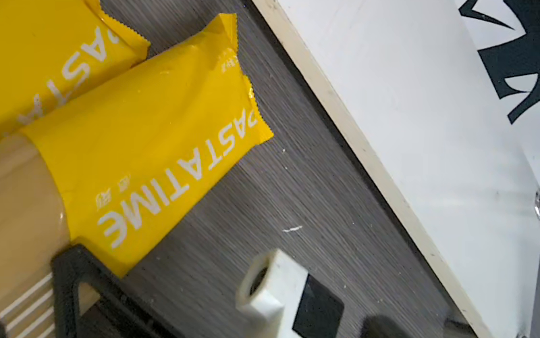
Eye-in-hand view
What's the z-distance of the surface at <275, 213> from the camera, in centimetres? 35.2 centimetres
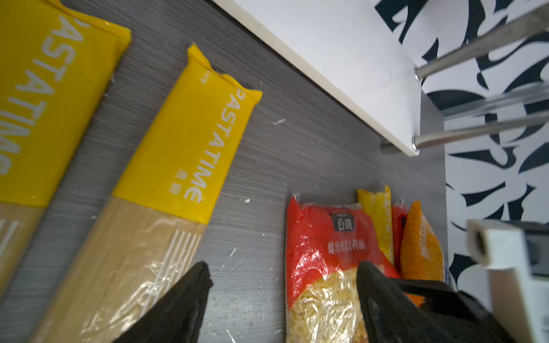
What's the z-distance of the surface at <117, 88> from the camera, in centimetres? 17.7 centimetres
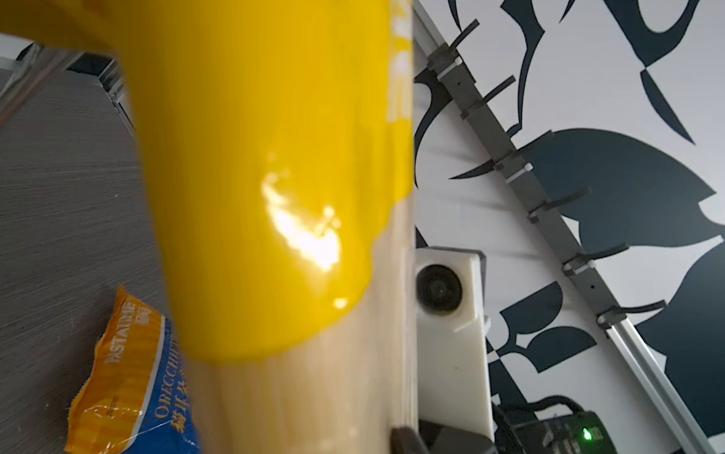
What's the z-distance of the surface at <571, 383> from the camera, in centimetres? 60.5 centimetres
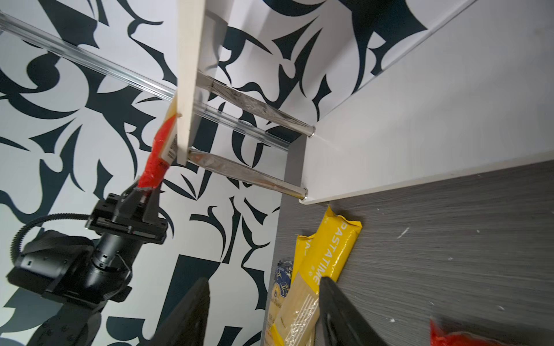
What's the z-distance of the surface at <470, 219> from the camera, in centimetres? 23.1 centimetres
